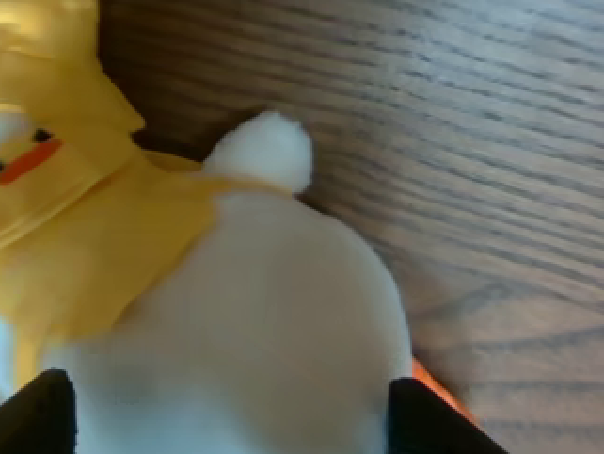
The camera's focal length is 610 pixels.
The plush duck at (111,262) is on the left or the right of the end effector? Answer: Left, that's it.
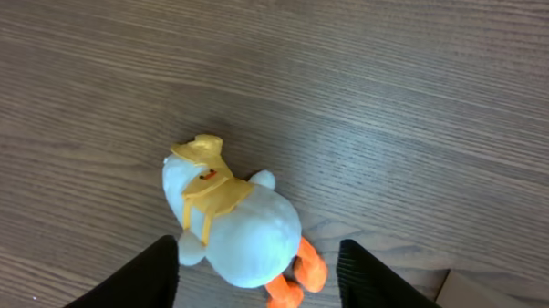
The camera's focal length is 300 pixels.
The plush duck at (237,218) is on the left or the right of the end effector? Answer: Left, that's it.
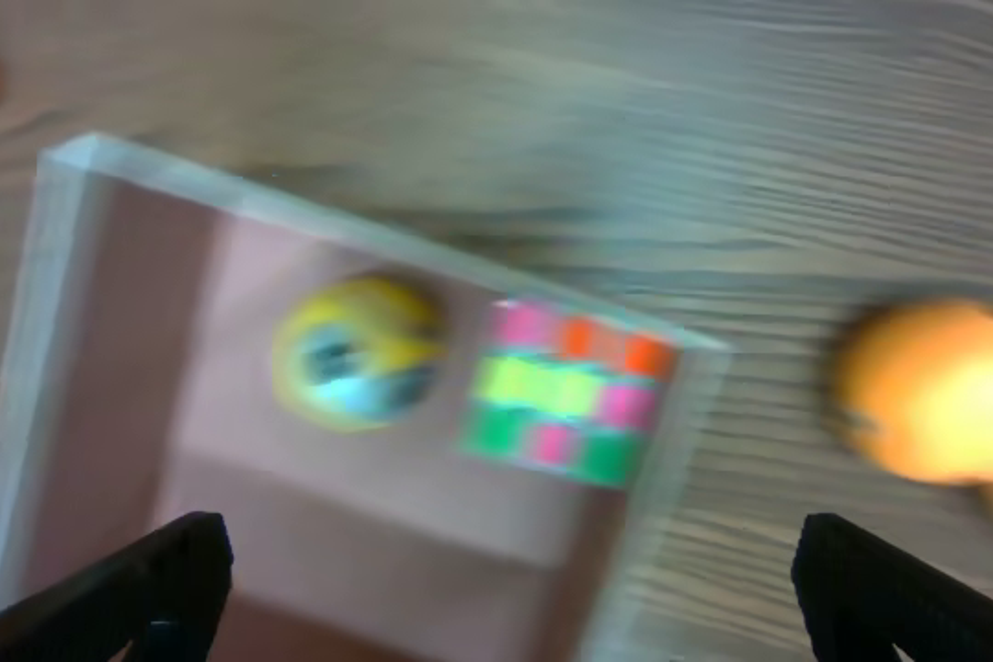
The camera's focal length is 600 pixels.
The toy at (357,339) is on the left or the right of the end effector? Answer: Left, that's it.
